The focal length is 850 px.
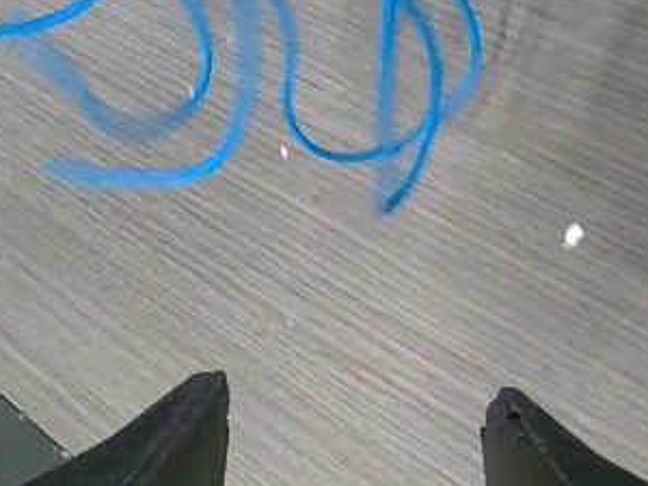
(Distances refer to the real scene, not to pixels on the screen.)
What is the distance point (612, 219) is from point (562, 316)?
0.086 ft

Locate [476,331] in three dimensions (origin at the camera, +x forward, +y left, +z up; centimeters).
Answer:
(20.3, -3.7, -2.1)

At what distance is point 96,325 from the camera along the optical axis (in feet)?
0.991

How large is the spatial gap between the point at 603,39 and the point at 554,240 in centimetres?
4.3

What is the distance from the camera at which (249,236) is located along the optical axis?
241mm

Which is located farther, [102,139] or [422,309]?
[102,139]

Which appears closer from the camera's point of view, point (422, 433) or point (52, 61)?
point (422, 433)

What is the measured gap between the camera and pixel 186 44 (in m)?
0.233

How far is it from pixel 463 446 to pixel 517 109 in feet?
0.292

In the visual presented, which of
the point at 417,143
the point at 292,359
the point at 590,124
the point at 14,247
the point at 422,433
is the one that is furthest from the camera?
the point at 14,247

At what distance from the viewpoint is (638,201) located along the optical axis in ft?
0.553

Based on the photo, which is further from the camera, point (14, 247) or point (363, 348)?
point (14, 247)

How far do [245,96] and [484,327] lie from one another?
0.087 m

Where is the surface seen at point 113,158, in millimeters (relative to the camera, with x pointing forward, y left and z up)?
(268, 65, 26)

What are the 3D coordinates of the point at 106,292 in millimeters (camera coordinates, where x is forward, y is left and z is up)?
(292, 74, -17)

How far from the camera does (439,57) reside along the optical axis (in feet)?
0.613

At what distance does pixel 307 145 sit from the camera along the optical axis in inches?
8.57

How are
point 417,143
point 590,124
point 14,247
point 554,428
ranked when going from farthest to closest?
point 14,247, point 417,143, point 590,124, point 554,428

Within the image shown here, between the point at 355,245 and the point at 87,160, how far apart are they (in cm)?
10.5

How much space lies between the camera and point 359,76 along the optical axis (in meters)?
0.201

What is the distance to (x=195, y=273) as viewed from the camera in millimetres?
260

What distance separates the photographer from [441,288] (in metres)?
0.205

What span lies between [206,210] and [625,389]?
12.7 cm
